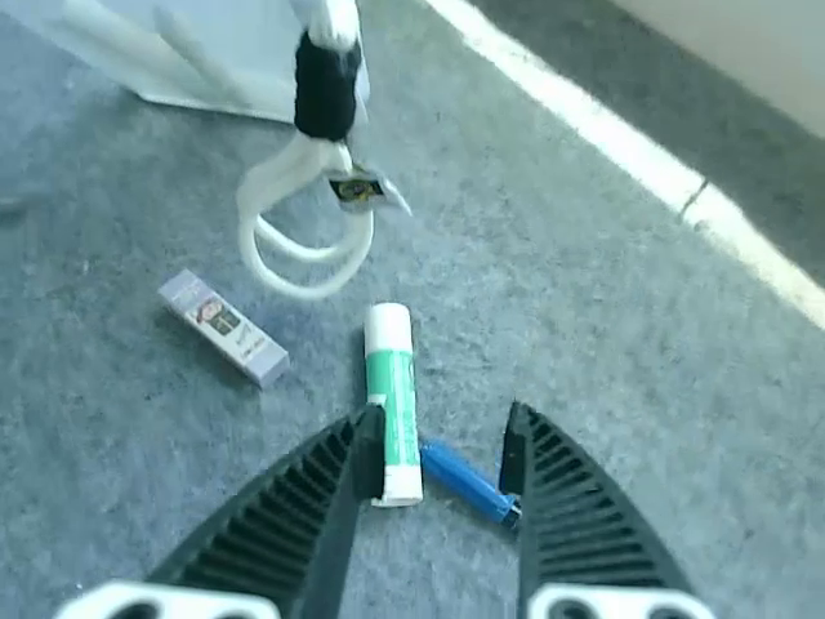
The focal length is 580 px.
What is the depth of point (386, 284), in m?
0.274
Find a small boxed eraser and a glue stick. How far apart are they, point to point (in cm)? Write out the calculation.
Small boxed eraser: at (236, 335), depth: about 23.4 cm
Glue stick: at (388, 329), depth: about 24.3 cm
Gap across the image: about 6.1 cm
Depth gap = 24.3 - 23.4 = 0.9 cm
Distance = sqrt(gap across the image^2 + depth gap^2) = sqrt(6.1^2 + 0.9^2) = 6.2 cm
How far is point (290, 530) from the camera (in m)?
0.089
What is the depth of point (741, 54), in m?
0.385
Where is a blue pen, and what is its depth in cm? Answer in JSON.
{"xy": [442, 463], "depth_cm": 22.4}
